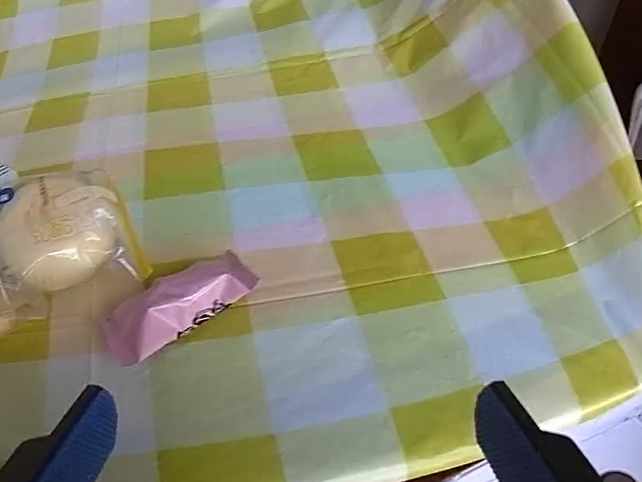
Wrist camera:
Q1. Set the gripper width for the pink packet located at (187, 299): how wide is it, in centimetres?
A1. That'd be about 3.0 centimetres.

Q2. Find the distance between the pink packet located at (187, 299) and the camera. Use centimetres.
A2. The pink packet located at (187, 299) sits about 22.8 centimetres away.

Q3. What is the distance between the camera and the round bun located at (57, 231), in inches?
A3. Somewhere near 8.5 inches.

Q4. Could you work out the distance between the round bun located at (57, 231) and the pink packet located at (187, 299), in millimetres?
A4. It's about 77 millimetres.

